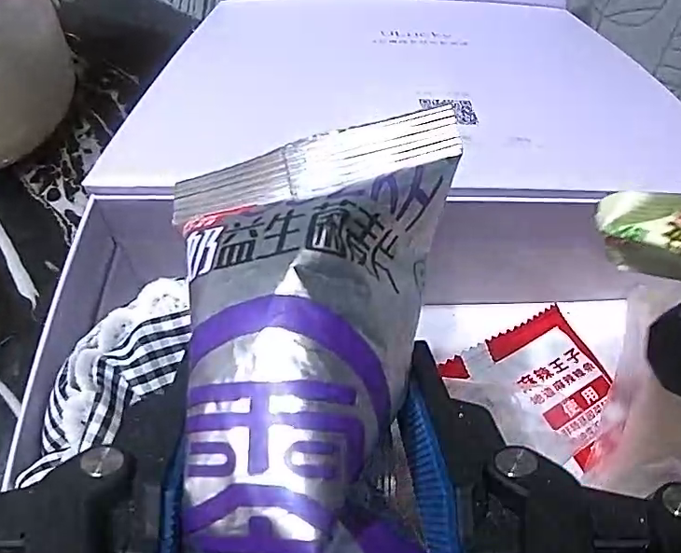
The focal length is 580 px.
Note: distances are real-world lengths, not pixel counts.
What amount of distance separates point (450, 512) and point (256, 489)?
0.091 feet

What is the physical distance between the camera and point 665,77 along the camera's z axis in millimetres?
336

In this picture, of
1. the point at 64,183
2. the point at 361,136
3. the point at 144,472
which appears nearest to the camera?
the point at 144,472

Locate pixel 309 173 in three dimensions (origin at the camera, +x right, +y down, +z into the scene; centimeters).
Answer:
(-0.6, -1.9, 10.5)

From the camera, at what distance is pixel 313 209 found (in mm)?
96

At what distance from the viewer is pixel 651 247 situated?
97 millimetres

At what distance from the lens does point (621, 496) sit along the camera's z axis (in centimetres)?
7.7

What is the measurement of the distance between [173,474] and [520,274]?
0.446 feet

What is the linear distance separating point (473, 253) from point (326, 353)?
10.3 cm

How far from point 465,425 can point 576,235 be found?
97 mm

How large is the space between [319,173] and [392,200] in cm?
1.4

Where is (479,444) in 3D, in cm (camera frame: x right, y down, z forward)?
(2.3, 2.8, 8.9)

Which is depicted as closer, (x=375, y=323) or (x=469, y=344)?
(x=375, y=323)

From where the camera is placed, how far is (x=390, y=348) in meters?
0.094

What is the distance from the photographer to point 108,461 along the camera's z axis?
0.078m

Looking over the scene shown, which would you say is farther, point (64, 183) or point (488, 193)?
point (64, 183)

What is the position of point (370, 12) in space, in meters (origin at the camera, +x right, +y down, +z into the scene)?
(0.018, -0.141, 0.285)

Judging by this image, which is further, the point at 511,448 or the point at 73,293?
the point at 73,293

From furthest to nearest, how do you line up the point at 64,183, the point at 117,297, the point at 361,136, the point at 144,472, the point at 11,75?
the point at 64,183 → the point at 11,75 → the point at 117,297 → the point at 361,136 → the point at 144,472

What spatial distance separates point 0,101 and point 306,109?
0.440 feet

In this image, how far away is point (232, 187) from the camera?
10.9 cm

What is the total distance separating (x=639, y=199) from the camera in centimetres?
10.4

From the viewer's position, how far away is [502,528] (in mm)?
73
